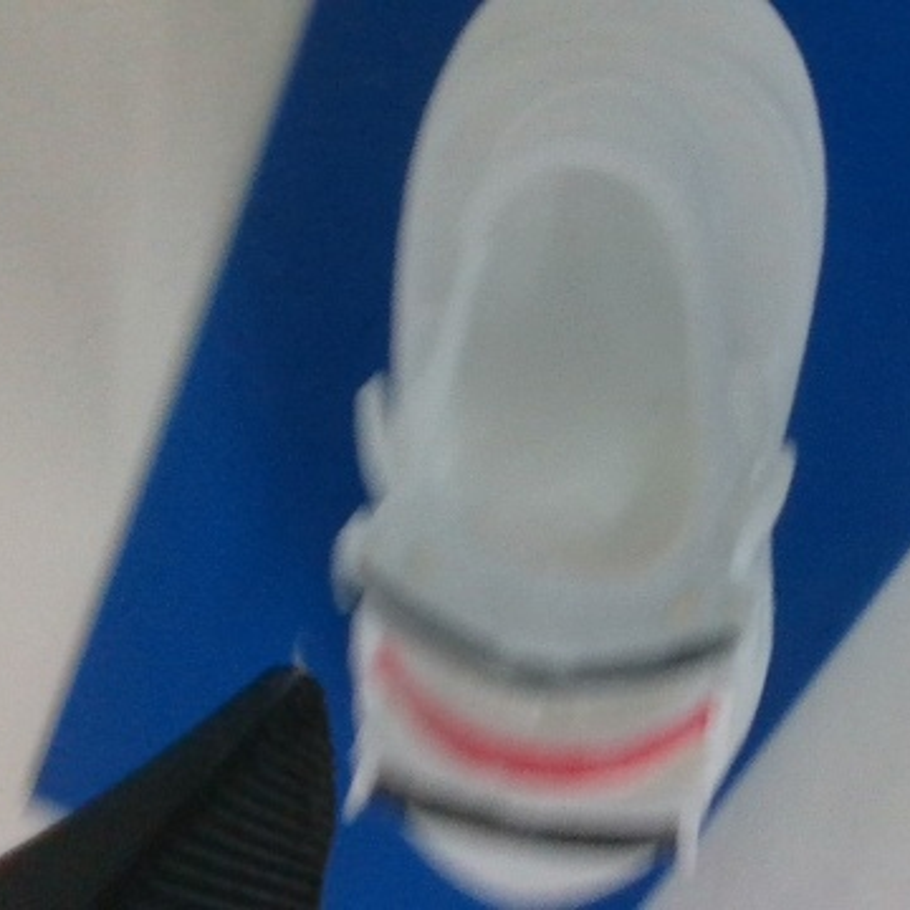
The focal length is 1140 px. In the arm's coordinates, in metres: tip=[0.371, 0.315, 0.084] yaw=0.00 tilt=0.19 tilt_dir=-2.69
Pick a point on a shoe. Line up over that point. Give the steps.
Shoe: at (552, 554)
Spot straight below the gripper: (713, 542)
Gap right in the image ≈ -0.022 m
Gap up in the image ≈ -0.002 m
Image right, in the arm's axes = (cos(yaw), sin(yaw)) = (cos(0.00), sin(0.00)) = (1.000, 0.000)
Image up, in the arm's axes = (-sin(yaw), cos(yaw)) = (0.000, 1.000)
Move = gap right × image right + gap up × image up = -0.022 × (1.000, 0.000) + (-0.002) × (0.000, 1.000) = (-0.022, -0.002) m
New position = tip + move = (0.371, 0.315) + (-0.022, -0.002) = (0.349, 0.313) m
Distance to move = √((-0.022)² + (-0.002)²) = 0.022 m
Lined up already (within 0.02 m)? 0.022 ≥ 0.02, so no
